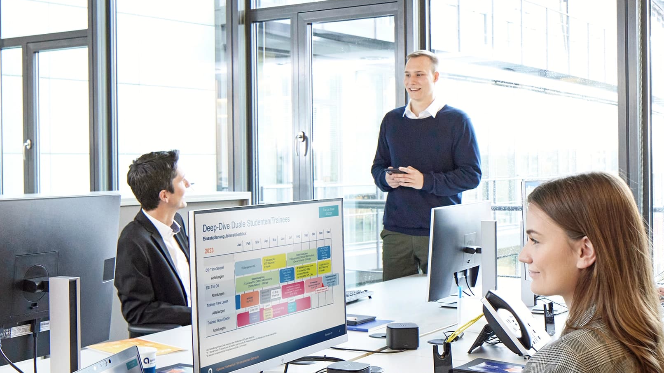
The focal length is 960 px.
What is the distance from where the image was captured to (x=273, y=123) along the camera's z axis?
6.22 metres

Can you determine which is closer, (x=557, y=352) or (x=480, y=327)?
(x=557, y=352)

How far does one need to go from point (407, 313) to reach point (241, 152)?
3.02m

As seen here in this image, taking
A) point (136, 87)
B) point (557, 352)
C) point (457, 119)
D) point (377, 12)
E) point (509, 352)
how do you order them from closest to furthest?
point (557, 352)
point (509, 352)
point (457, 119)
point (377, 12)
point (136, 87)

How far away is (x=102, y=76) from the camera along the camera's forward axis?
22.7ft

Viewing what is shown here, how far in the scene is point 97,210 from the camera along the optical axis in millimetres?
2124

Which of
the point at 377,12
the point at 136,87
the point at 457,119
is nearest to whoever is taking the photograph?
the point at 457,119

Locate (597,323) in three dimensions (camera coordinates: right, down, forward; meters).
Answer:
(0.45, 0.23, 1.62)

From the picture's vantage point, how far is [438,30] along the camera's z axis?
554 centimetres

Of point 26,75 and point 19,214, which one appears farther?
point 26,75

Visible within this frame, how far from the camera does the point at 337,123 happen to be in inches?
234

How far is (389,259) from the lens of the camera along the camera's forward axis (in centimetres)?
463

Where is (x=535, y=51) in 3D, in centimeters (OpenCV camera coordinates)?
(107, -71, 516)

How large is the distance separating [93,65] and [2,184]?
1.48 metres

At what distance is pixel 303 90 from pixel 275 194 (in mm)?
700

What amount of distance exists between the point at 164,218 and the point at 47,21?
446 centimetres

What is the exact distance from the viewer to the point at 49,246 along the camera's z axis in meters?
2.00

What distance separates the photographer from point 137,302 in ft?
10.5

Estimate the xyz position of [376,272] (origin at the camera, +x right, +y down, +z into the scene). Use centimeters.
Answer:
(28, 54, 597)

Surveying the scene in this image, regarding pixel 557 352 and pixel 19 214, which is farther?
pixel 19 214

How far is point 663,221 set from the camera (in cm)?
491

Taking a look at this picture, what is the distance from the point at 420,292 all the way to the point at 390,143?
901 millimetres

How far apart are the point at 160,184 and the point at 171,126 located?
3531 mm
